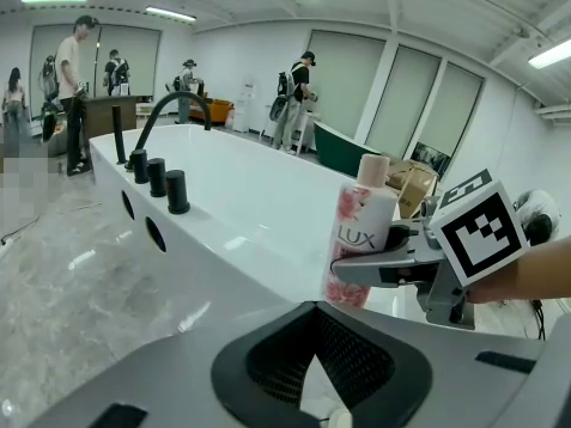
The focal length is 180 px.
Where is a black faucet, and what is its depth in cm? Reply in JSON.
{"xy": [175, 95], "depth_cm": 41.7}
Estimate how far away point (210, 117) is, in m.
0.534
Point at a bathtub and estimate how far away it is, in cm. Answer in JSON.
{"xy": [249, 248], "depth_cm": 30.8}
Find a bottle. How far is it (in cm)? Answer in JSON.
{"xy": [366, 205], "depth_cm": 17.3}
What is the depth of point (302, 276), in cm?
28.6
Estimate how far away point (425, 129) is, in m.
2.887
